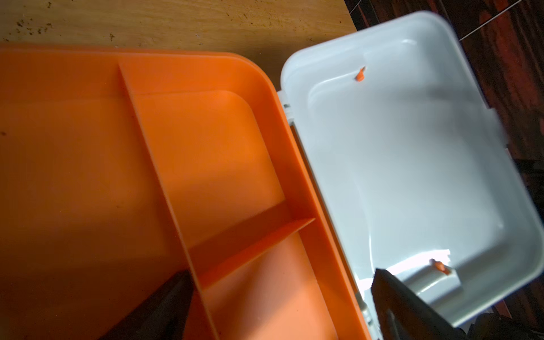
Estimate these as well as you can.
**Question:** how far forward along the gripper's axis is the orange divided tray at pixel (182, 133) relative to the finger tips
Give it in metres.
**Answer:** 0.051

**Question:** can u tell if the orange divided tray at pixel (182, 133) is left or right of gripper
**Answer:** left

